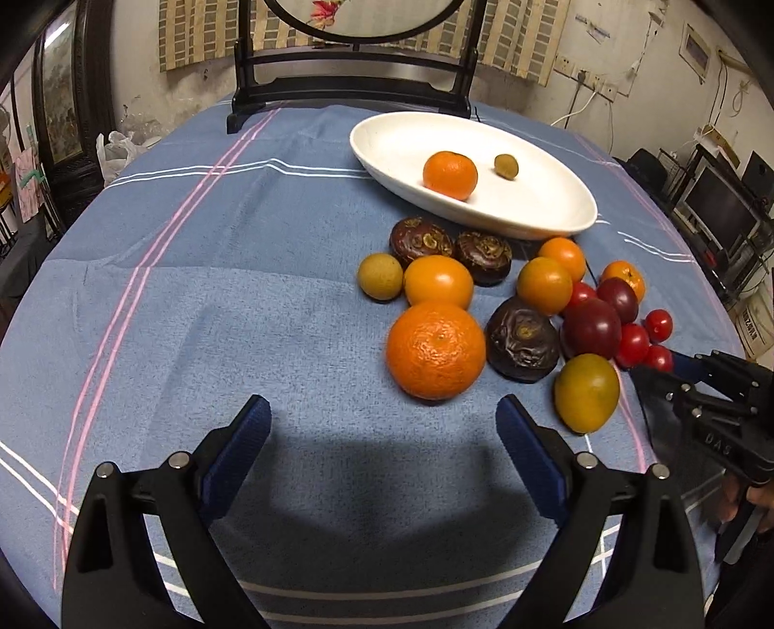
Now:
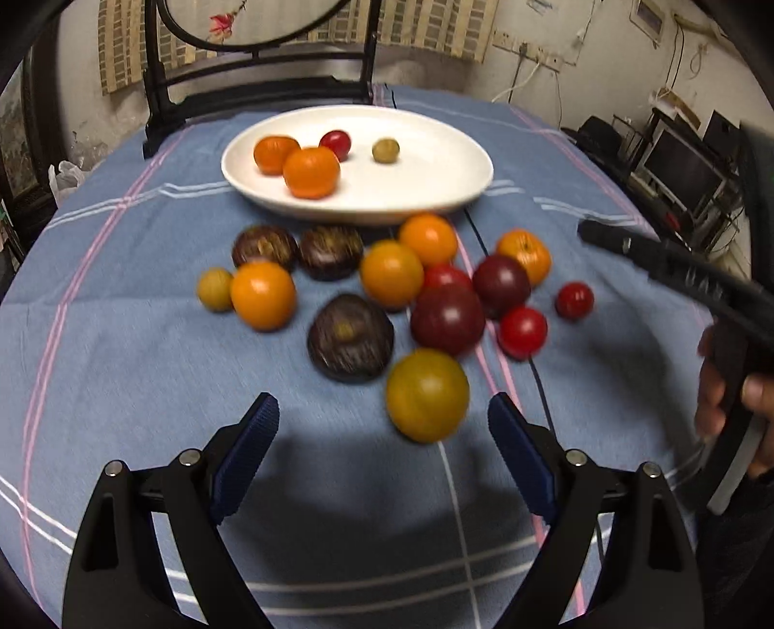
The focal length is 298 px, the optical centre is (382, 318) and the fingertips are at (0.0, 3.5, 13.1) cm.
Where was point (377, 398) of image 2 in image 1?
[542, 395]
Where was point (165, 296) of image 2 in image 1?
[302, 275]
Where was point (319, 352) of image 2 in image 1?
[506, 350]
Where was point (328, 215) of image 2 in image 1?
[486, 221]
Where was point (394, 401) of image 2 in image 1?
[569, 398]
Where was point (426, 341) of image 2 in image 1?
[581, 348]
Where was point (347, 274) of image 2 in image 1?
[501, 280]
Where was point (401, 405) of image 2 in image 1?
[581, 397]
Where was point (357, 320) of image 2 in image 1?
[535, 323]
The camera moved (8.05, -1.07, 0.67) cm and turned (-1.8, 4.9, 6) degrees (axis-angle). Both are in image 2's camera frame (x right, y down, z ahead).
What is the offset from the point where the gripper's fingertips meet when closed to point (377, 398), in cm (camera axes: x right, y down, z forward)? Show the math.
In image 1: (542, 395)
Lens distortion: too large to triangulate
Depth: about 14.3 cm
Right of the camera = (x - centre x) * depth / focal length = (377 - 382) * 14.3 / 298 = -0.2 cm
Down from the camera = (y - centre y) * depth / focal length = (398 - 318) * 14.3 / 298 = 3.8 cm
From the fingertips = (right, down, depth) - fingertips = (-0.2, 3.8, 14.3) - (0.0, 3.5, 13.1) = (-0.2, 0.3, 1.2) cm
If I closed now, would that point be between the fingertips? maybe
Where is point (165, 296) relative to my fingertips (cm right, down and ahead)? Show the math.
In image 1: (302, 275)
Lens distortion: too large to triangulate
Depth: about 16.0 cm
Right of the camera: about -14.6 cm
Down from the camera: about -1.4 cm
From the fingertips = (right, down, depth) - fingertips = (-14.6, -1.4, 16.0) - (0.0, 3.5, 13.1) = (-14.6, -4.9, 2.9) cm
If I closed now, would that point be between the fingertips? no
